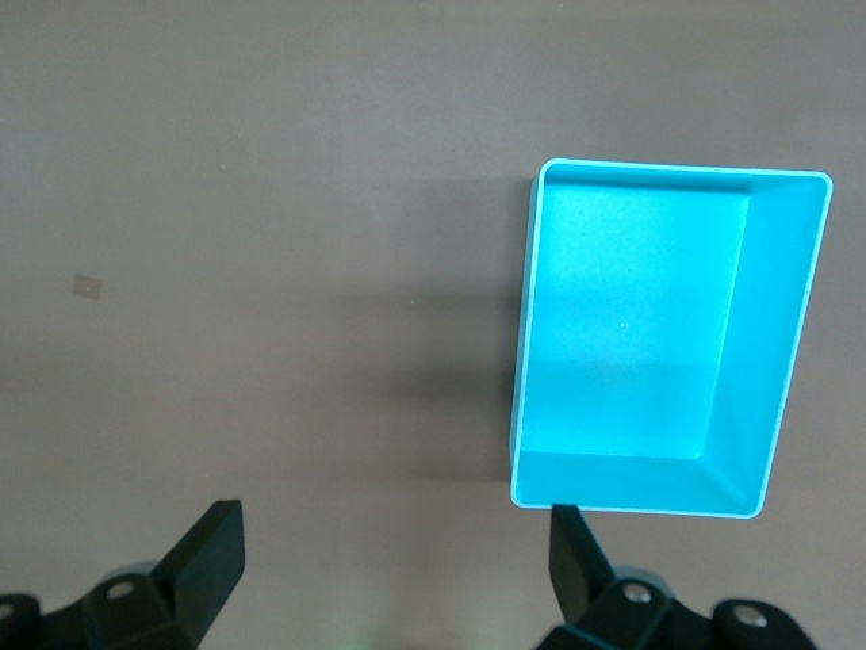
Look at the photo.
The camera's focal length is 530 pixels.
Operator: How far are the pincers' tips from the bin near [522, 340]?
(A) 17 cm
(B) 34 cm
(C) 9 cm
Robot: (B)
